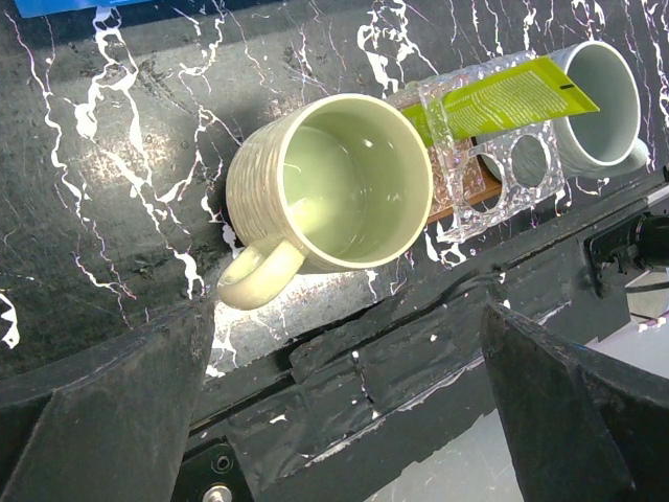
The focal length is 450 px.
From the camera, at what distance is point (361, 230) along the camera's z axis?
0.31m

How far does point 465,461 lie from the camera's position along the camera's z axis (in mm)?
409

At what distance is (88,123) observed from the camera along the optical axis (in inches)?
11.10

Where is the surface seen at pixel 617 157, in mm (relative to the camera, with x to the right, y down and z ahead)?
(213, -70, 329)

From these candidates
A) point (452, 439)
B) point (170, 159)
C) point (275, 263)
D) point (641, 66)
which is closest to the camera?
point (275, 263)

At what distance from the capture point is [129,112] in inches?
11.48

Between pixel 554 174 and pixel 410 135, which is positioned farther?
pixel 554 174

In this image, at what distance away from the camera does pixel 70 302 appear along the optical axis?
0.28 meters

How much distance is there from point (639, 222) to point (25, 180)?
582mm

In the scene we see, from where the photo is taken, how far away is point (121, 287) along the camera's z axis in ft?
0.95

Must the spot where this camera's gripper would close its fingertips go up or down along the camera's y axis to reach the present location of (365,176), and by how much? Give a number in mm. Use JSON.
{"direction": "up", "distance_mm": 68}

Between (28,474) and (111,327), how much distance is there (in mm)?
241

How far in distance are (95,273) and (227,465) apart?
15.9 cm

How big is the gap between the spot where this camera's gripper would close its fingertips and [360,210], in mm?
167

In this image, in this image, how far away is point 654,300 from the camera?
531 mm

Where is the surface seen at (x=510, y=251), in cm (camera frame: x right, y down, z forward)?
(17.5, 0.0, 44.0)

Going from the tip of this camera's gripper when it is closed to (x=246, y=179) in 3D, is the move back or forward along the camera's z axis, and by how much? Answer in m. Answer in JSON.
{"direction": "forward", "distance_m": 0.101}

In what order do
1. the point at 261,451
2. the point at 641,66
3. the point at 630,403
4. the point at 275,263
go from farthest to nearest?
the point at 641,66, the point at 261,451, the point at 275,263, the point at 630,403

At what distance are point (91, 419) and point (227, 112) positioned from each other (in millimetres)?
270

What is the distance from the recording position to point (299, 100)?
0.34 metres

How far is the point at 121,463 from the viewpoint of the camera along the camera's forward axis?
0.09 metres

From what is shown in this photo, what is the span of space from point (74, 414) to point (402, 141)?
216mm

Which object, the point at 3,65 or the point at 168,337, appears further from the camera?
the point at 3,65

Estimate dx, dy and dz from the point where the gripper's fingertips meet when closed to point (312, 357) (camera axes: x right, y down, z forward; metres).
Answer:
(-0.020, 0.061, 0.195)

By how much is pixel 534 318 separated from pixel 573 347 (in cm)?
38.5

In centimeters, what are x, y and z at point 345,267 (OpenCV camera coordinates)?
(0.6, 0.8, 23.0)
